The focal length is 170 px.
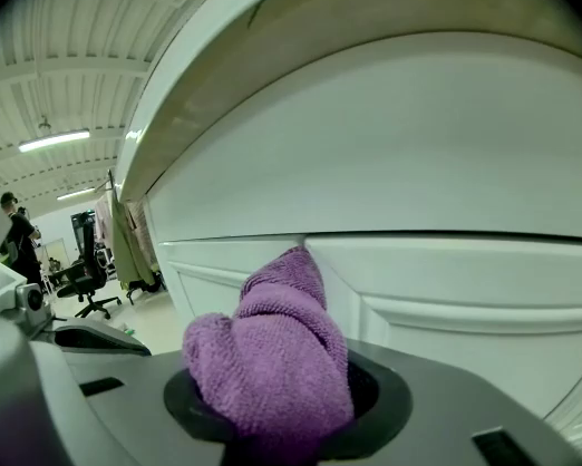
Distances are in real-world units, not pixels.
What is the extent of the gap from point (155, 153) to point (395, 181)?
187mm

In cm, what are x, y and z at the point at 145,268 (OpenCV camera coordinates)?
(-159.9, 34.8, 147.3)

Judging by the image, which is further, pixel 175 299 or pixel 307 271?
pixel 175 299

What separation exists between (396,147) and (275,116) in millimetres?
63

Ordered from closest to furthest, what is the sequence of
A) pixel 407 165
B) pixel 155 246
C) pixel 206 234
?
1. pixel 407 165
2. pixel 206 234
3. pixel 155 246

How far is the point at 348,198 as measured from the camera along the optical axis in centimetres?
7.6

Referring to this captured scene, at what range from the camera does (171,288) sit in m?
0.272

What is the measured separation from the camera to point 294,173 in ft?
0.287

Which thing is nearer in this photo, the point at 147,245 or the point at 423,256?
the point at 423,256

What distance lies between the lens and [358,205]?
7.4cm

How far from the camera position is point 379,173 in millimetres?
66

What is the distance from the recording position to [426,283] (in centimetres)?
6.3

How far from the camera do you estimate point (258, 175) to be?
0.331ft

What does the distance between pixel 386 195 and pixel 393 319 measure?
2.49 inches

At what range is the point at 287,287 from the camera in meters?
0.082

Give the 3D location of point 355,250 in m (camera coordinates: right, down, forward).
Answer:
(0.032, 0.008, 0.080)

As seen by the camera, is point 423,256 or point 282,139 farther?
point 282,139

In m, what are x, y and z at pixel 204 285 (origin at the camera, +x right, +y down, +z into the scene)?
(-0.109, 0.065, 0.190)

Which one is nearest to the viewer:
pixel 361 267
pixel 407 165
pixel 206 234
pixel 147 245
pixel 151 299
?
pixel 407 165

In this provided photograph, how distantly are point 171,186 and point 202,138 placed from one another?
0.289 feet

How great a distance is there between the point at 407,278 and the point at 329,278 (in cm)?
4.0

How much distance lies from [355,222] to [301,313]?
0.156 feet

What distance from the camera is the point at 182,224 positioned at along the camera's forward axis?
176mm
